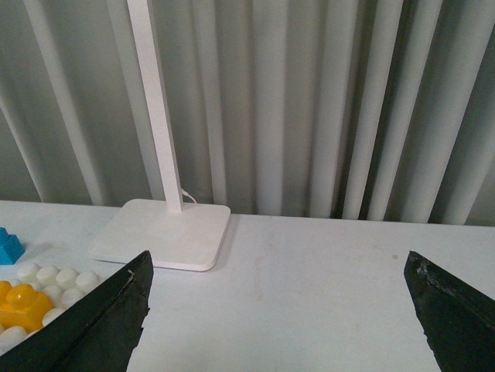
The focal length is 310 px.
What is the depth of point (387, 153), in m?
0.50
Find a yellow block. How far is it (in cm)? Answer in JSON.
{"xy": [25, 306], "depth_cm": 34.0}
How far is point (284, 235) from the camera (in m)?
0.51
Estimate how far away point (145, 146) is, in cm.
56.3
